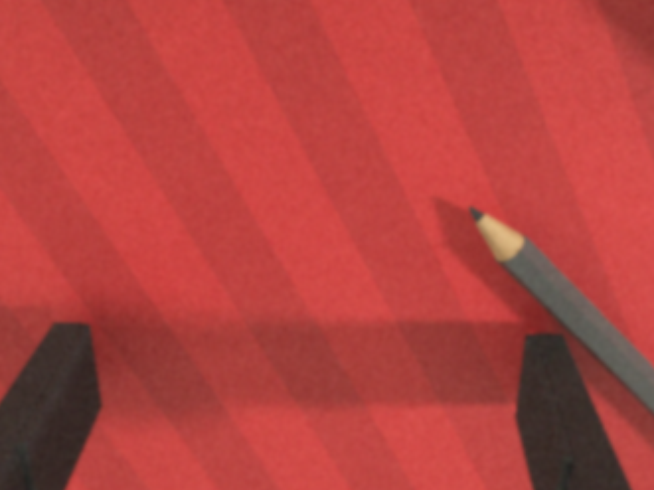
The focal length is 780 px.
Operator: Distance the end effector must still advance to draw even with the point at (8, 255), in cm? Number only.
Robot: 0.6
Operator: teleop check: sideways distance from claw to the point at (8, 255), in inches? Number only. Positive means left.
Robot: +2.5
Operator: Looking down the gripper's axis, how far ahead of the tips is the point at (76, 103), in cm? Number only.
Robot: 0.5
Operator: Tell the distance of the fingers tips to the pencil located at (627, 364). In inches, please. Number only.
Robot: 2.6
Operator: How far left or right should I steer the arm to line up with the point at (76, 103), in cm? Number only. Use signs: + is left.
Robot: +4.3
